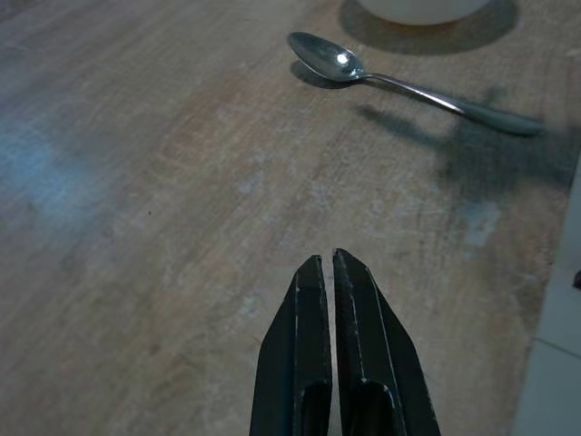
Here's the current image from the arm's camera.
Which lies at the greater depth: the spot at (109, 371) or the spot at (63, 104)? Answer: the spot at (63, 104)
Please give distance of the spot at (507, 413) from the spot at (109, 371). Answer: about 6.6 inches
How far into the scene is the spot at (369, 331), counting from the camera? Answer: about 2.9 inches
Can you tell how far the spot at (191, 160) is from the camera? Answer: about 9.8 inches
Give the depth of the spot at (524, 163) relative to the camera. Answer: about 8.6 inches
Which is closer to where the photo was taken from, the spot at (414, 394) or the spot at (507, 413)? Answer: the spot at (414, 394)
